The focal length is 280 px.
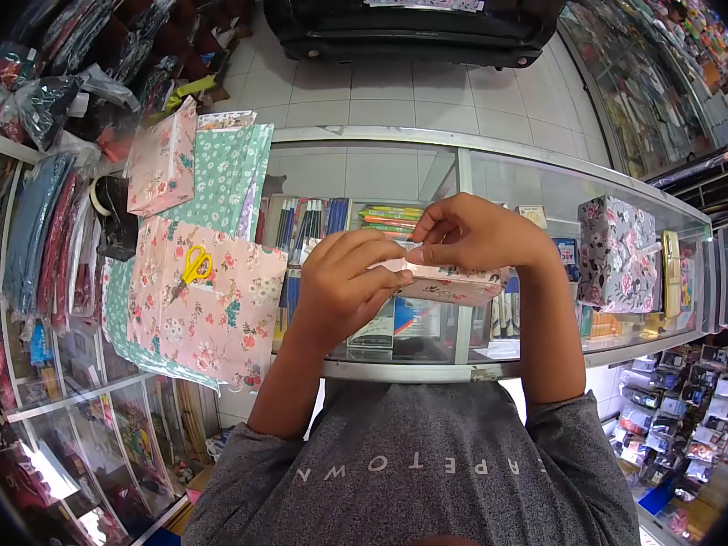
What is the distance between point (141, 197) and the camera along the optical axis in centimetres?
33.7

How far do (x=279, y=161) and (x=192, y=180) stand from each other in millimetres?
1205

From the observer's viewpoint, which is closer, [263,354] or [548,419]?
[548,419]

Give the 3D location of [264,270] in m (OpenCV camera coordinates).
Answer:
(-0.139, -0.004, 0.374)

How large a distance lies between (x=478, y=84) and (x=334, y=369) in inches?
75.83

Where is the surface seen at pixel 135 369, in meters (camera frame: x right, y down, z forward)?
(-0.988, 0.421, 0.851)

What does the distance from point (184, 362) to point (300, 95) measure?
171.6 centimetres

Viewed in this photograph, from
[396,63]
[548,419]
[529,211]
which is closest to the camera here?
[548,419]

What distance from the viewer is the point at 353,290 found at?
0.823 ft

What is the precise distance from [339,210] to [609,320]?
2.527 ft

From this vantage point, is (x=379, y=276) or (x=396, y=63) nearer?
(x=379, y=276)

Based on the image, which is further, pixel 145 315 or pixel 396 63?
pixel 396 63

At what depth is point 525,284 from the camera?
26.0 centimetres

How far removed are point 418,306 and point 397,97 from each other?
1468 millimetres

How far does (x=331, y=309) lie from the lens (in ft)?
0.856

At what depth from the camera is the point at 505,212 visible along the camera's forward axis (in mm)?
235

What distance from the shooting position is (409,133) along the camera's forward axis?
1.268 feet

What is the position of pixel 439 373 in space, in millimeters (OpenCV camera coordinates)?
(105, 142, 366)

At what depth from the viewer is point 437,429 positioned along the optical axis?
253mm

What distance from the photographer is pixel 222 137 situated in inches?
15.66

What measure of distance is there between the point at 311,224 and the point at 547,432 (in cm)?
58.2

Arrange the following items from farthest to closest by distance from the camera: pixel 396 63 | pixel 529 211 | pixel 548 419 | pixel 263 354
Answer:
pixel 396 63 → pixel 529 211 → pixel 263 354 → pixel 548 419

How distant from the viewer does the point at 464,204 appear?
0.259 meters
